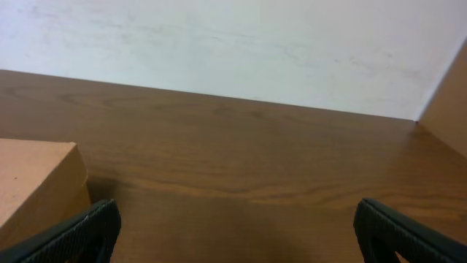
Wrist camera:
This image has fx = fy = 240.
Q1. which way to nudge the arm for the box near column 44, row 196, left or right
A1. left

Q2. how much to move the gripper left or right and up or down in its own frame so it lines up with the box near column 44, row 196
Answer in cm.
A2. 14.5 cm to the left, 5.1 cm down

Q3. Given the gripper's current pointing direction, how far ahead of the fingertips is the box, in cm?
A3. 7.2 cm

